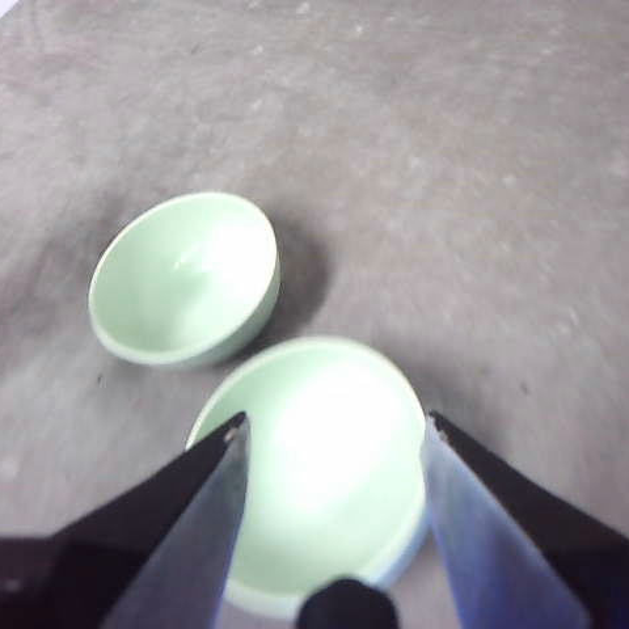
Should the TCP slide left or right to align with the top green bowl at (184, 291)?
Left
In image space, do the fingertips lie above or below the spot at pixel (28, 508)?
Above
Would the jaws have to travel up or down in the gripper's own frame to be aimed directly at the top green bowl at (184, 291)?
Down
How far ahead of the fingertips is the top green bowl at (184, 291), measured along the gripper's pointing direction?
313 millimetres
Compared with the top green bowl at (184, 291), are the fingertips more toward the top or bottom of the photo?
Bottom
